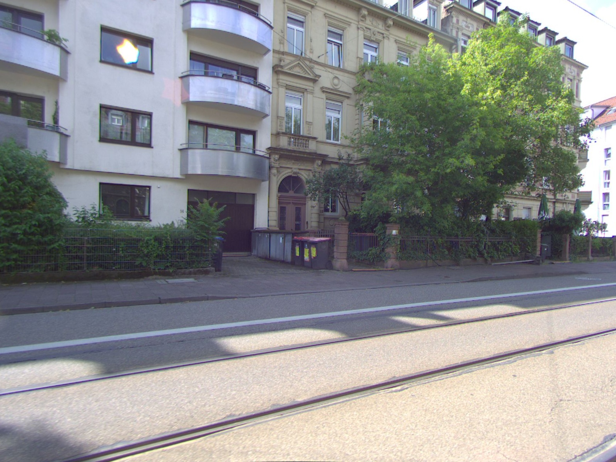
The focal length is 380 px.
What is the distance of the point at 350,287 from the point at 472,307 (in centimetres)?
319

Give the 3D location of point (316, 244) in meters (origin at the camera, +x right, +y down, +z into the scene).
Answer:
(0.29, 0.45, 13.19)

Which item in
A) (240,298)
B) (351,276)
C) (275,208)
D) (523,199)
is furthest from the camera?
(523,199)

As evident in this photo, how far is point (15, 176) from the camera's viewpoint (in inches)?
338

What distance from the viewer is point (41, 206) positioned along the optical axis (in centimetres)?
877

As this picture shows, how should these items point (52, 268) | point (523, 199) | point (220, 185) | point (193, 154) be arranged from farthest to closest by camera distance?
point (523, 199), point (220, 185), point (193, 154), point (52, 268)

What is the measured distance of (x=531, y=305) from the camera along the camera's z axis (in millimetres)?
8041

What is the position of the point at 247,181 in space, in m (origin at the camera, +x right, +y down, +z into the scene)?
(-2.84, -2.21, 17.75)

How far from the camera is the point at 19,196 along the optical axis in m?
8.50

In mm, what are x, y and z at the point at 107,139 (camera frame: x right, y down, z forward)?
(-7683, -3363, 14365)

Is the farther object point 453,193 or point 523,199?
point 523,199

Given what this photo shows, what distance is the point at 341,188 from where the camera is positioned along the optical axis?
678 inches

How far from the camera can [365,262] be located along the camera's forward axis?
15616mm

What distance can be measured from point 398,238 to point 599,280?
6580 millimetres

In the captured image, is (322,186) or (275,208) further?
(275,208)

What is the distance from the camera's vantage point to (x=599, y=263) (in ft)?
66.1

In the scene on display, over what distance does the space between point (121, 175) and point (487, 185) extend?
49.7 feet

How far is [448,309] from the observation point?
23.8 feet

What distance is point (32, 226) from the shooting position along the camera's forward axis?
28.6 feet

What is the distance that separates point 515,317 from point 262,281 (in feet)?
19.4

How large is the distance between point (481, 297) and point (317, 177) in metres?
9.86

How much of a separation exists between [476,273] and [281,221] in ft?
38.6

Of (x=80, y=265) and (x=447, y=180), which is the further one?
(x=447, y=180)
